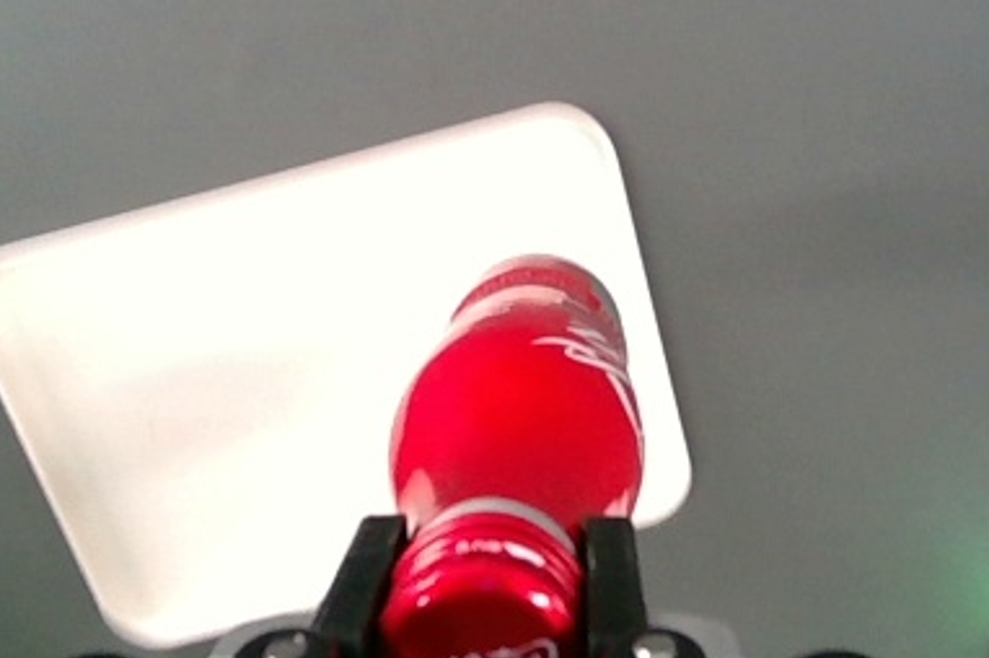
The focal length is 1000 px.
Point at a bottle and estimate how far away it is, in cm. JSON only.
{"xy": [519, 428], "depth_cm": 16.9}
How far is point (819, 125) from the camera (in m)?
0.552
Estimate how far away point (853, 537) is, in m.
0.622
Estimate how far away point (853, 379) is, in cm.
59.4
